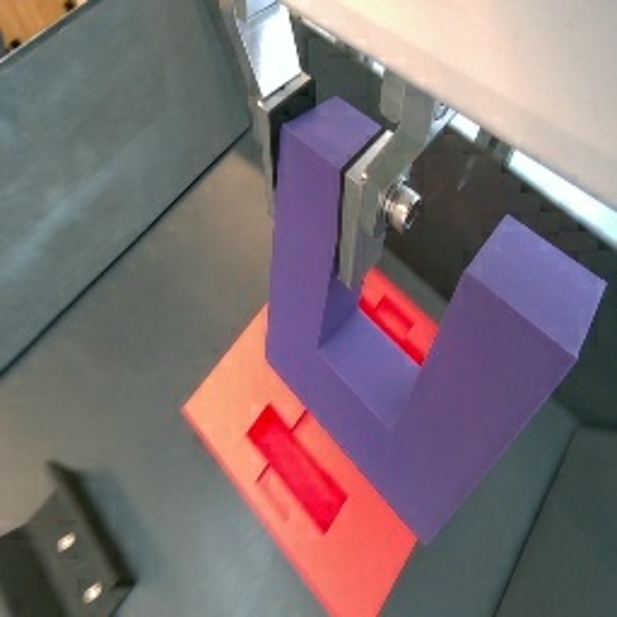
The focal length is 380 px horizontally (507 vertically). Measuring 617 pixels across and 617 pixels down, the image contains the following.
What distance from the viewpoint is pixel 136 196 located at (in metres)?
0.519

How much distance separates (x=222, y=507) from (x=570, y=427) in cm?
38.7

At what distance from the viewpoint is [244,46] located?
0.117 m

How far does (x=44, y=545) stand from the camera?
0.384m

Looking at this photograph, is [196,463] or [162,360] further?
[162,360]

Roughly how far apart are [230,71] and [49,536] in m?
0.510

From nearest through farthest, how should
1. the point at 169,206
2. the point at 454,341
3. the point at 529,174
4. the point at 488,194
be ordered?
1. the point at 454,341
2. the point at 529,174
3. the point at 488,194
4. the point at 169,206

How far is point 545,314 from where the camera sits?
0.310 ft

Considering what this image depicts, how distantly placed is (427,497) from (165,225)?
47.8cm

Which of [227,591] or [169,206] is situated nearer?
[227,591]

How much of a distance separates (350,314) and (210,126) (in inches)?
18.48

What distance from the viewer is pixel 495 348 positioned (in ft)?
0.337

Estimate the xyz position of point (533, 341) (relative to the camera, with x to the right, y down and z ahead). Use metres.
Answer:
(0.058, 0.006, 0.094)

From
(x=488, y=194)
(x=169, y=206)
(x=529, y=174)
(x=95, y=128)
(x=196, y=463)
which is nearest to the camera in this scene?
(x=529, y=174)

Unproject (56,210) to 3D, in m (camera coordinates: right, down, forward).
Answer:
(-0.312, -0.093, 0.474)

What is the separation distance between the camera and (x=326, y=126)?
0.425 ft

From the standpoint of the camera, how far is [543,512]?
0.378 m

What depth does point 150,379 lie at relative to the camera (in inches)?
17.80

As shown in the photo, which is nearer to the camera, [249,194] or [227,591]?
[227,591]

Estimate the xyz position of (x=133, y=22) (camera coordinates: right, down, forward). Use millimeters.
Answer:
(-228, -290, 505)

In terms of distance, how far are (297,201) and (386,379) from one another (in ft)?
0.224

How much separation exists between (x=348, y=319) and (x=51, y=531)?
394mm

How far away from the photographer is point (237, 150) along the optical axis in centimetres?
57.9
